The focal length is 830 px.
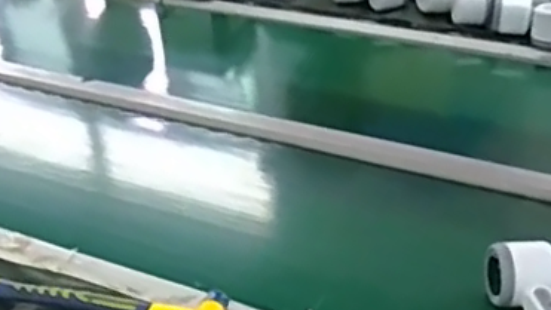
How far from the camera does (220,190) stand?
2870 mm

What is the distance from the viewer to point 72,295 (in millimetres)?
762

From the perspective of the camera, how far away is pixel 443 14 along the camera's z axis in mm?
1318

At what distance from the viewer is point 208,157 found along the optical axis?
2.835 metres

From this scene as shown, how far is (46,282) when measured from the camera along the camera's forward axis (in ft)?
2.632

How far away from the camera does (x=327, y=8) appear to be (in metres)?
1.437

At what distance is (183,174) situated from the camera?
2927 mm
